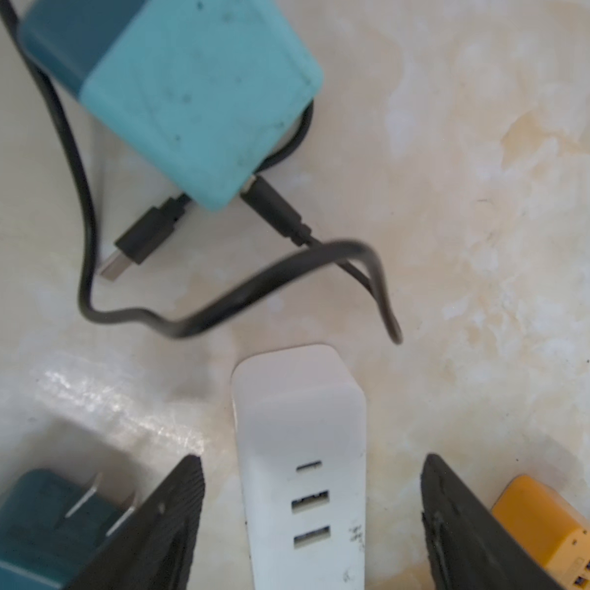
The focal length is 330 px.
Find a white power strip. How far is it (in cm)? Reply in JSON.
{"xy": [300, 406], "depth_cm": 9.7}
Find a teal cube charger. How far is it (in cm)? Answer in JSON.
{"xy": [198, 76], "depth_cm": 6.5}
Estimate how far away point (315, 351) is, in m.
0.116
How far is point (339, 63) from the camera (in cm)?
10.0
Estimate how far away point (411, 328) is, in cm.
13.2
